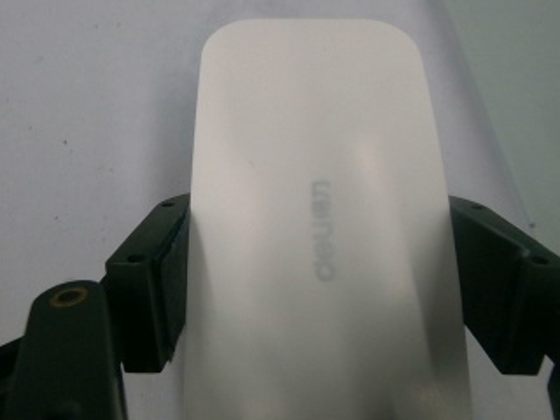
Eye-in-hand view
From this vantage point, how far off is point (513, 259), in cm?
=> 7.4 cm
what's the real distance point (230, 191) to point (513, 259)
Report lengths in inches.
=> 2.4 in
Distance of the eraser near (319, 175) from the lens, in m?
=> 0.091 m
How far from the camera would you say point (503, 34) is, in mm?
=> 148 mm
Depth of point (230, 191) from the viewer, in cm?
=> 9.1 cm
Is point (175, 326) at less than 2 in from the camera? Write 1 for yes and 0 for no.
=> 0
